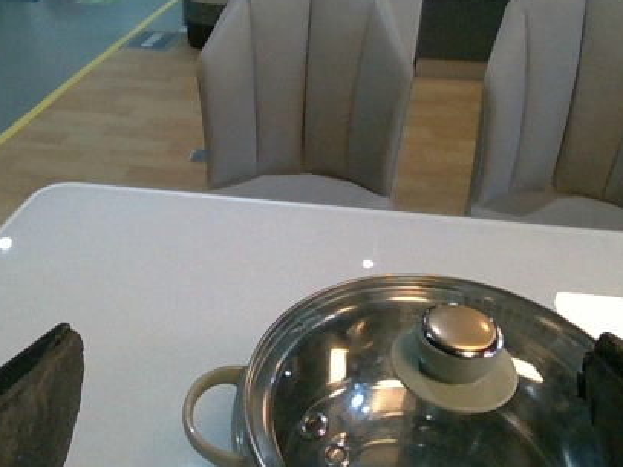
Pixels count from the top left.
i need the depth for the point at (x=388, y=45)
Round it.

1.3 m.

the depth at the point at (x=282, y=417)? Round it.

0.4 m.

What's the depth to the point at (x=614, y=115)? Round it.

1.4 m.

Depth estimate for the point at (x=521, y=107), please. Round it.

1.4 m.

